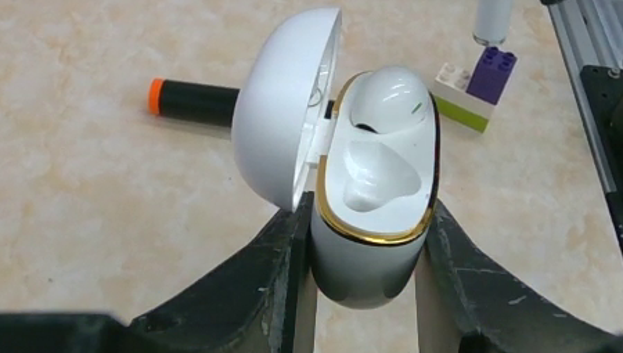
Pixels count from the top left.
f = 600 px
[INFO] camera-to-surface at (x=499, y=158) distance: 56.6 cm
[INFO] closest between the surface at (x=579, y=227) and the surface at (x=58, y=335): The surface at (x=58, y=335)
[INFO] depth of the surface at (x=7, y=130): 53.2 cm
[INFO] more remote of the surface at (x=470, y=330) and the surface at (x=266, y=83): The surface at (x=266, y=83)
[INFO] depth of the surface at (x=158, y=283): 45.8 cm
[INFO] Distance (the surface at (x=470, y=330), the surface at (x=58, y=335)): 4.8 cm
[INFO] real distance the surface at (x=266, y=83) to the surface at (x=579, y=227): 49.2 cm
